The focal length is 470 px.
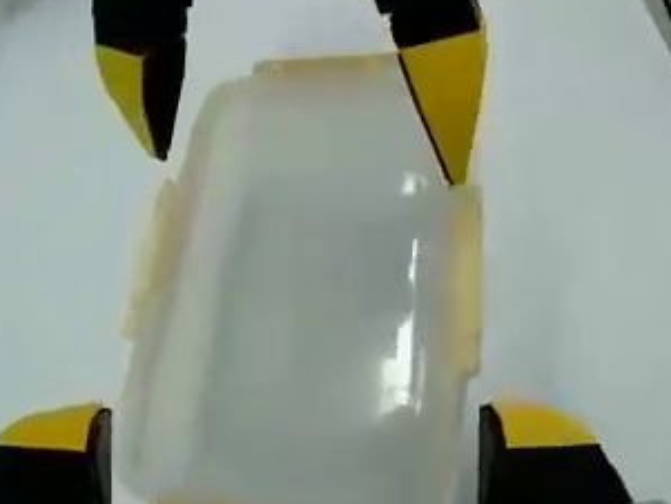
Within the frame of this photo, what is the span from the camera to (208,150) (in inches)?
10.51

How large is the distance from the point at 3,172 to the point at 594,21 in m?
0.450

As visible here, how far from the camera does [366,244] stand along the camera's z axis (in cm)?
22.8

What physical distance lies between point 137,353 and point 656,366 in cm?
25.4

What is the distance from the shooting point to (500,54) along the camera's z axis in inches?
10.18

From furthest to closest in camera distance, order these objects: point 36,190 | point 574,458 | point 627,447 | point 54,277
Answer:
point 36,190, point 54,277, point 627,447, point 574,458

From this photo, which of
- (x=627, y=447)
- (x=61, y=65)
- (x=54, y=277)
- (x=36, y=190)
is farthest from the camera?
(x=61, y=65)

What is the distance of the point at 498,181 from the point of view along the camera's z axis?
228 millimetres

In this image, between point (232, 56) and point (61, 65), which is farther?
point (61, 65)

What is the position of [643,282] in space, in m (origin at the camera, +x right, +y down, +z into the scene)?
(0.149, 0.019, 0.194)

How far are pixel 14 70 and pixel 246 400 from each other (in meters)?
0.386

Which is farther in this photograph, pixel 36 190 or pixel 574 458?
pixel 36 190

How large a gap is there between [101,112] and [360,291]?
22.7 centimetres

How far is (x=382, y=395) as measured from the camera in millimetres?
199

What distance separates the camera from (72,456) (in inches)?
3.22

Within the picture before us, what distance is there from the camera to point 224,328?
8.79 inches

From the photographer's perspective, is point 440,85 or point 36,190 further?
point 36,190

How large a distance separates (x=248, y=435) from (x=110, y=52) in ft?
0.549

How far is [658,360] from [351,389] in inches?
5.73

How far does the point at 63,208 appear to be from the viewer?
27.0 cm

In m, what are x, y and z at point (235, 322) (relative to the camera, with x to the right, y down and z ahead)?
(-0.048, 0.035, 0.224)

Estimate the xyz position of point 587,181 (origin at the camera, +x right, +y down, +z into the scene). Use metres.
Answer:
(0.131, -0.033, 0.219)

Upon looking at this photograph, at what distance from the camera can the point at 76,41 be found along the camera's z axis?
34.5 centimetres
